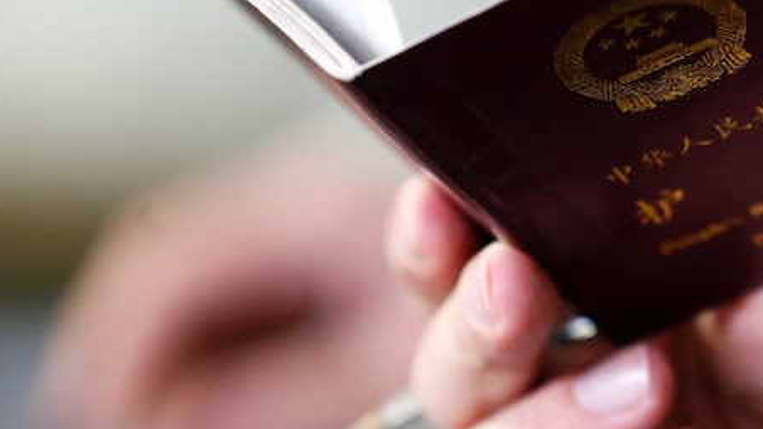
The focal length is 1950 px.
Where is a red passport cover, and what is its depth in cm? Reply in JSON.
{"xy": [703, 108], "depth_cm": 32.7}
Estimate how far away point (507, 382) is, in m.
0.397
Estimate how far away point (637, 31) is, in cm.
30.7
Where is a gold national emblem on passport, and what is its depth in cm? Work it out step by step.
Location: (654, 48)
Endpoints: (556, 66), (743, 27)
Size in the image = √((743 - 556)² + (66 - 27)²) = 191 px
True size ≈ 3.0 cm
Distance from the camera = focal length · true size / size in the image = 1950 · 3.0 / 191 = 30.6 cm
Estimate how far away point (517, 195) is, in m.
0.341
